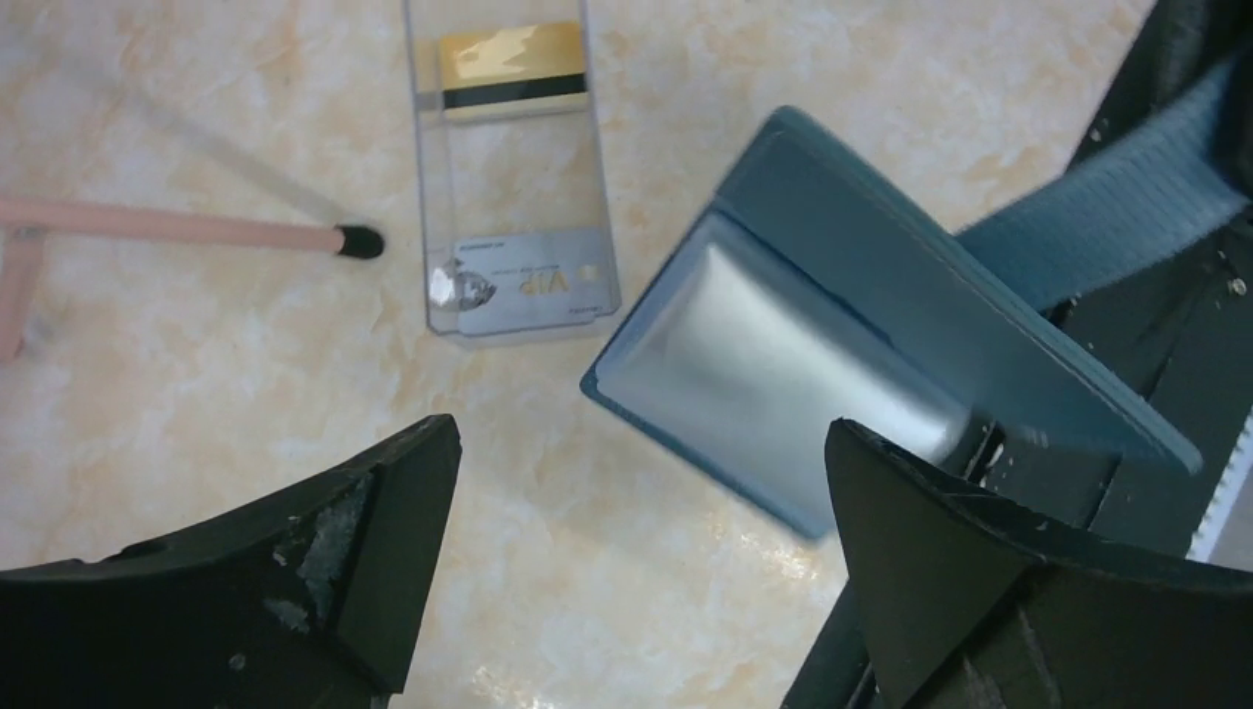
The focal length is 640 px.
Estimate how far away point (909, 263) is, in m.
0.128
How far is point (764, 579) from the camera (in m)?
0.354
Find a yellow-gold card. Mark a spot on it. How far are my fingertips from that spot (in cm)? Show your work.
Where the fingertips would meet: at (636, 437), depth ≈ 14.9 cm
Yellow-gold card: at (510, 70), depth ≈ 38.1 cm
Forward = object depth - fingertip depth = 38.1 - 14.9 = 23.2 cm
Right of the fingertips ≈ -7.6 cm
Down from the fingertips ≈ -19.0 cm
Distance = √(forward² + right² + down²) = √(23.2² + (-7.6)² + (-19.0)²) = 30.9 cm
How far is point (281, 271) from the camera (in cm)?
37.3
